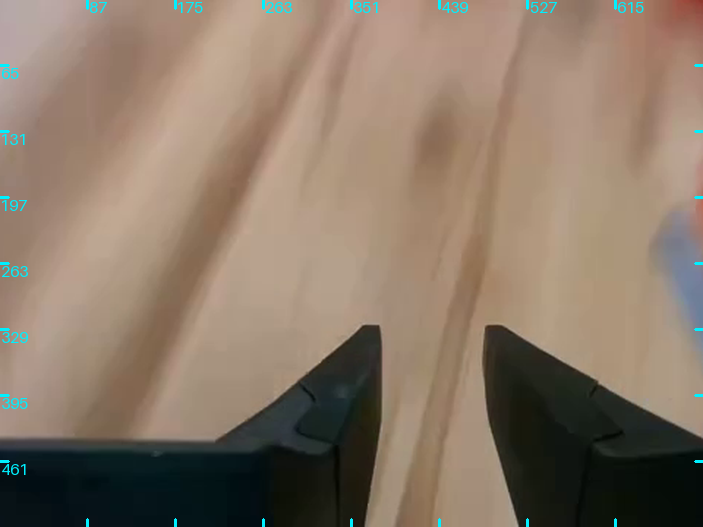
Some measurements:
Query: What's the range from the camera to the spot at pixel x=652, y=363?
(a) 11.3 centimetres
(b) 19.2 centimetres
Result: b
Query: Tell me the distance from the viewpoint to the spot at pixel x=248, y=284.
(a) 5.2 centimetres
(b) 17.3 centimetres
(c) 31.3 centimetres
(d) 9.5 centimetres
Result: b
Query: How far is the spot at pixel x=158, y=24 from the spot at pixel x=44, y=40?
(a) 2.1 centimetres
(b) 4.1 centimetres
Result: b
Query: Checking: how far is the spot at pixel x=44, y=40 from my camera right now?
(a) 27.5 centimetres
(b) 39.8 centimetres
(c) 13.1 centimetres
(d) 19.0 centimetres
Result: d
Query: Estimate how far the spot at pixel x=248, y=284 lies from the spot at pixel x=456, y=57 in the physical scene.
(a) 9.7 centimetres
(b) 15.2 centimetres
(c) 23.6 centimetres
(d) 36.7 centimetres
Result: b
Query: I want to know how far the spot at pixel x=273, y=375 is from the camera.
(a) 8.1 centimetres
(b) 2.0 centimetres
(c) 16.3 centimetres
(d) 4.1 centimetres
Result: c
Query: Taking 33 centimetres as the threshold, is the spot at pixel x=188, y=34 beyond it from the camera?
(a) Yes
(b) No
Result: b
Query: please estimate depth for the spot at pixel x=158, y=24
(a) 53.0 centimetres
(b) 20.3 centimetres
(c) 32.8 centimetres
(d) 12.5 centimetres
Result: b
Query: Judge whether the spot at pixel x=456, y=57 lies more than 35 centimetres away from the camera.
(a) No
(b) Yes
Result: a
